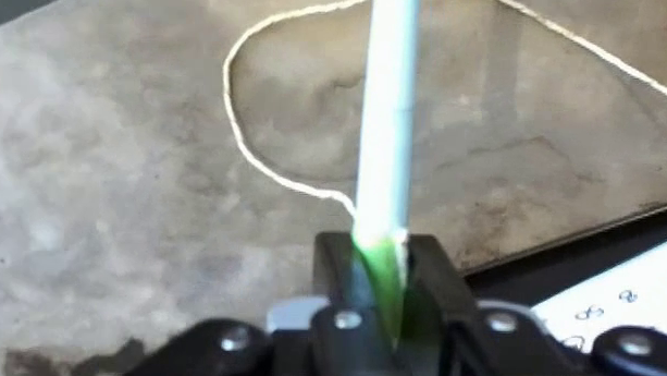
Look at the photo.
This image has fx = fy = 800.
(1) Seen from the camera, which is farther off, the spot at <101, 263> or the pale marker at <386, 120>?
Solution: The spot at <101, 263> is the more distant one.
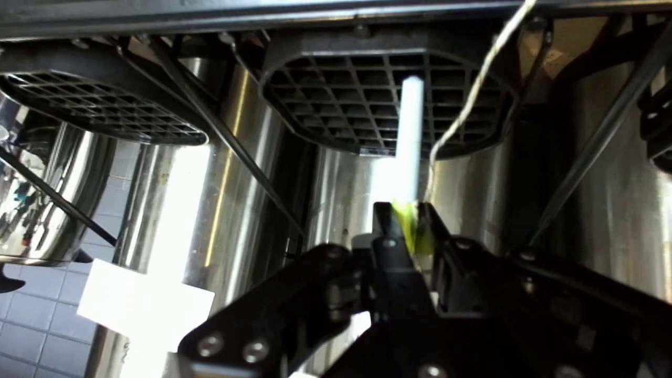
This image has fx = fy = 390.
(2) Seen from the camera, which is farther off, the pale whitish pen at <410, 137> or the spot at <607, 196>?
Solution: The spot at <607, 196> is the more distant one.
